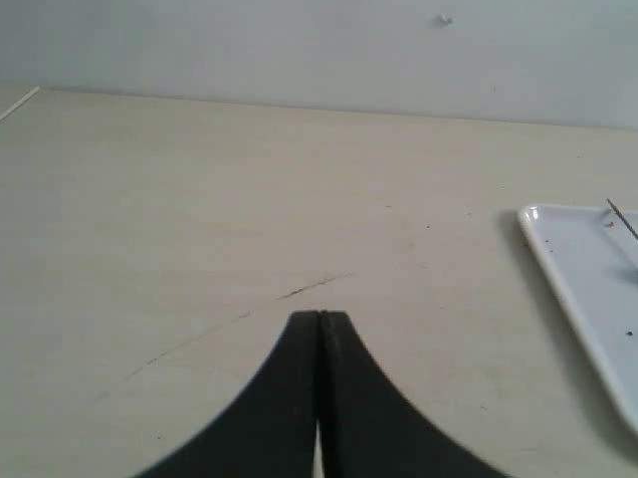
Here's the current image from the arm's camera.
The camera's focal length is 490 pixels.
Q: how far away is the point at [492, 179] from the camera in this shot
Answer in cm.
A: 57.0 cm
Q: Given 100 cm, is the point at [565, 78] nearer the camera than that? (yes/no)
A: yes
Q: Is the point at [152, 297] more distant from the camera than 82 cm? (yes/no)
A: no
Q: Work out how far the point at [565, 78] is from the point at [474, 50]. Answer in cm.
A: 13.1 cm
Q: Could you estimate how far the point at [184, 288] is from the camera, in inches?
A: 15.5 in
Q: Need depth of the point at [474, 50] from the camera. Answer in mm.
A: 631 mm
